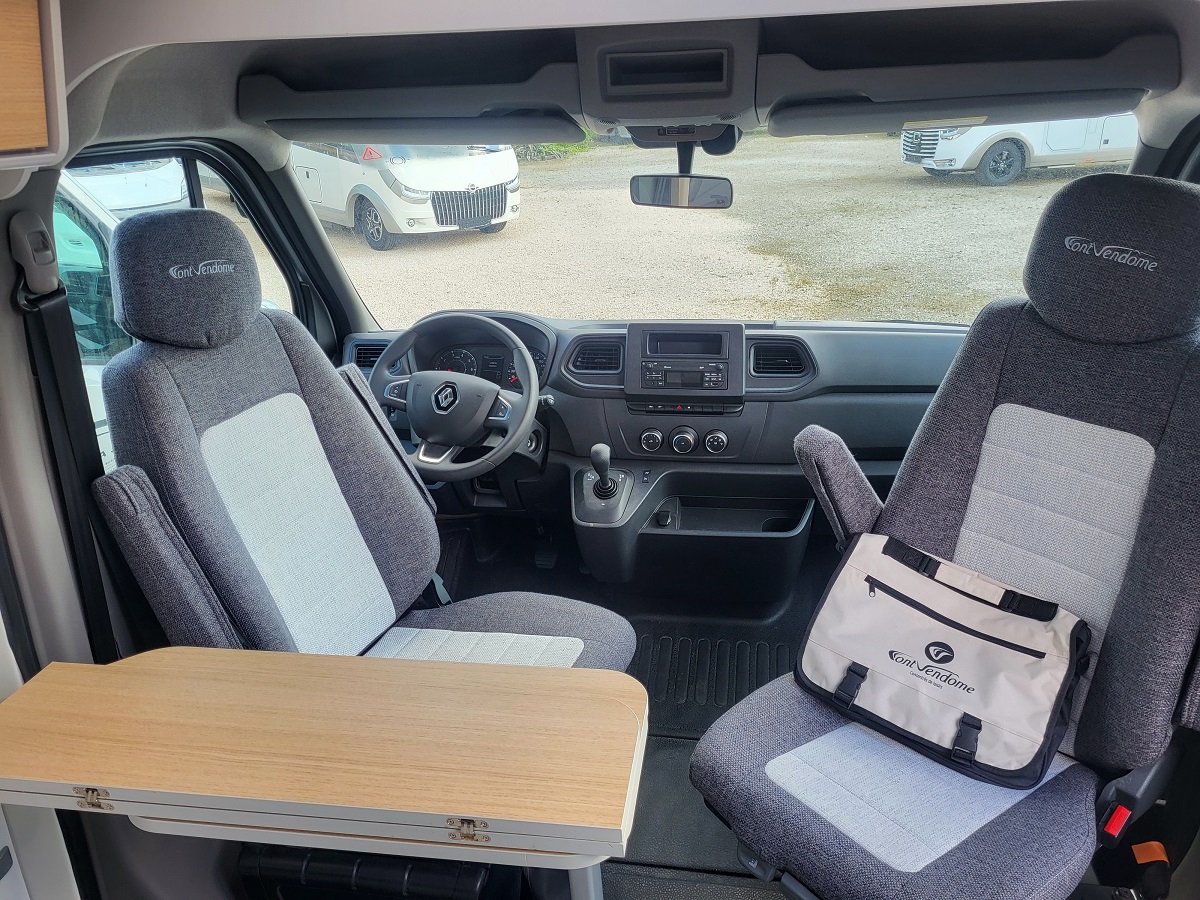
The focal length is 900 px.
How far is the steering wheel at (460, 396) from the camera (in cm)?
198.8
